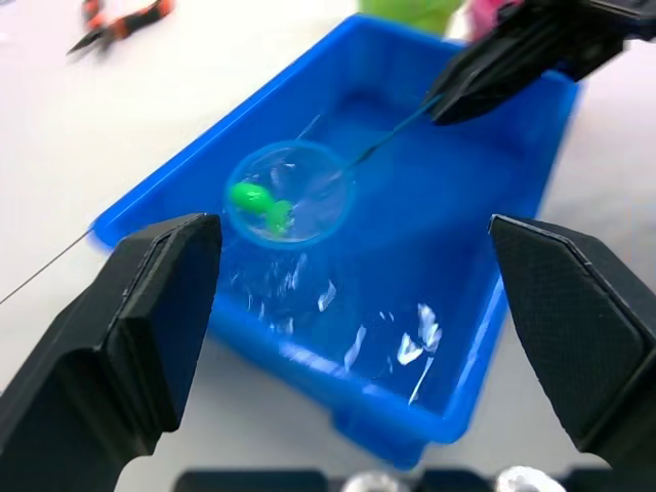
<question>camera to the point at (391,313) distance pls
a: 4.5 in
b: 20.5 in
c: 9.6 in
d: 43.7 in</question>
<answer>c: 9.6 in</answer>
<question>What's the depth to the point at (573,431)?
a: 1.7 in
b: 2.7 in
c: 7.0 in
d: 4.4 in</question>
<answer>b: 2.7 in</answer>
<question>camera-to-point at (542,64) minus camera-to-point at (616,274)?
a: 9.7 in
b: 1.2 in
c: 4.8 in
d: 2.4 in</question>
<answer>c: 4.8 in</answer>
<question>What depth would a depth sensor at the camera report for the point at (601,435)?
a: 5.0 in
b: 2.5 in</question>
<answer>b: 2.5 in</answer>
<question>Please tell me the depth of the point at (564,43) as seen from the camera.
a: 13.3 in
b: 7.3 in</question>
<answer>b: 7.3 in</answer>
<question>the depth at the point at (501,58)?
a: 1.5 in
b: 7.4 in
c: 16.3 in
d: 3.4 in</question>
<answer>b: 7.4 in</answer>
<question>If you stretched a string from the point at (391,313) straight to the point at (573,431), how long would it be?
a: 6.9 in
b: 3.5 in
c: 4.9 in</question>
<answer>a: 6.9 in</answer>
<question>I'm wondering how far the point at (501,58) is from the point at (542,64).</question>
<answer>0.8 in</answer>
